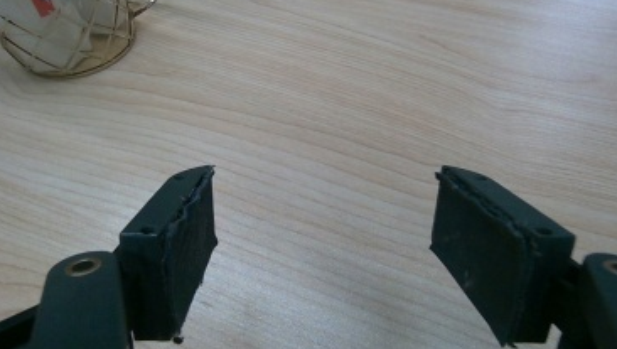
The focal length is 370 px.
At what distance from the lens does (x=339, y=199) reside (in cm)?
15.9

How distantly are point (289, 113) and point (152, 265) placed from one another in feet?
0.431

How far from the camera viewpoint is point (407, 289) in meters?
0.138

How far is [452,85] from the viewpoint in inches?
7.95

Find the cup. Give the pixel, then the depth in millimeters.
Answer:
(69, 22), 186 millimeters

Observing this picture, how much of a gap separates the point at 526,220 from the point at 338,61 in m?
0.160

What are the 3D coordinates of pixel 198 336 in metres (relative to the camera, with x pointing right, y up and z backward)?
(-0.038, -0.056, -0.126)

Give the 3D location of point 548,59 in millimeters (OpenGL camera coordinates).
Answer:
(139, 67, -216)

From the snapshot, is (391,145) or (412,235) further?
(391,145)

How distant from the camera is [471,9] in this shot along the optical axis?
0.246 metres

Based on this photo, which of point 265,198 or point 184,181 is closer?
point 184,181

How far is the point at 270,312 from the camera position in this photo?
13.1 centimetres

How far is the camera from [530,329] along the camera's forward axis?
0.072 m

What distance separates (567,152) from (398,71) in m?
0.091

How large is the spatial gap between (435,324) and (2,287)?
16.0 centimetres

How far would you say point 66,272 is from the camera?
0.062m

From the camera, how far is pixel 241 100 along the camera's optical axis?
0.630 ft

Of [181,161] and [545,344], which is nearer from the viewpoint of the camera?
[545,344]
